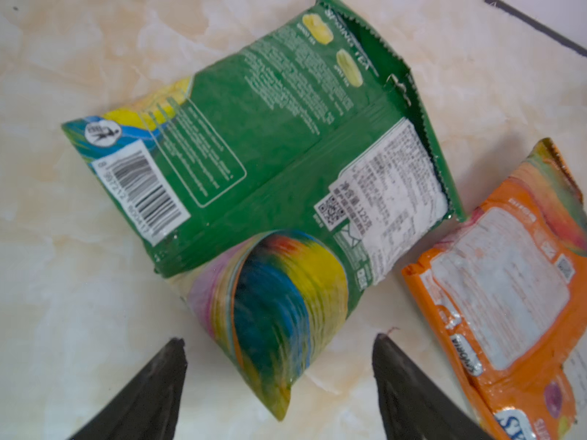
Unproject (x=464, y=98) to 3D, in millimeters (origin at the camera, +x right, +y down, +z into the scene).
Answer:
(126, -85, 189)

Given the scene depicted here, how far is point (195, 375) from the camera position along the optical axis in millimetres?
110

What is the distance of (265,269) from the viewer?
92 mm

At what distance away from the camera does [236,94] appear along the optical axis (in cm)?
10.0

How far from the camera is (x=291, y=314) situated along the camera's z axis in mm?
95

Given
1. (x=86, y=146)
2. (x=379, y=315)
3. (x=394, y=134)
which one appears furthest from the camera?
(x=379, y=315)

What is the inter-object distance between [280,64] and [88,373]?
0.146m

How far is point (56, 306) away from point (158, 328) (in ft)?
0.132

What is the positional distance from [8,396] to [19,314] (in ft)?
0.092

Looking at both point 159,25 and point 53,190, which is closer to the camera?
point 53,190

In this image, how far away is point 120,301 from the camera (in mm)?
104

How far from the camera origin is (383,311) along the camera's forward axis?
14.7 cm

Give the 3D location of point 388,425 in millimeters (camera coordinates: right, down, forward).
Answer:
(33, 67, 91)

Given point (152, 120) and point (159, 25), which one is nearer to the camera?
point (152, 120)

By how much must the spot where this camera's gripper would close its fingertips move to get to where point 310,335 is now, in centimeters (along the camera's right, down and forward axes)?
(1.2, -0.5, 0.4)

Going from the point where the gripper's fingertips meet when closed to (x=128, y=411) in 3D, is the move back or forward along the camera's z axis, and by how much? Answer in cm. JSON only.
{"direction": "back", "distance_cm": 3.5}

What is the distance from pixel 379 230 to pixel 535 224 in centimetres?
10.6

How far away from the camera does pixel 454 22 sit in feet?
0.649

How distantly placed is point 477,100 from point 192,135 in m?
0.211

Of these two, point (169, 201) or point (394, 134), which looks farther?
point (394, 134)

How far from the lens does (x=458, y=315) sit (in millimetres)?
128

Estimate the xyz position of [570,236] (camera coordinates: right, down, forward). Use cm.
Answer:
(16.2, 0.9, 15.6)

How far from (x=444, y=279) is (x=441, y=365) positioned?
0.060 metres

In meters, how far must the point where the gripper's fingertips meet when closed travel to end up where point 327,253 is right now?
0.040

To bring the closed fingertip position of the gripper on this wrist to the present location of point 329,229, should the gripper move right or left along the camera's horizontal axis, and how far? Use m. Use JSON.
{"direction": "right", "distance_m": 0.020}

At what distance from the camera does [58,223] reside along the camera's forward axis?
9.9cm

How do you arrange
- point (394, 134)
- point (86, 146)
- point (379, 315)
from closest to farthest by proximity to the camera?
point (86, 146) → point (394, 134) → point (379, 315)
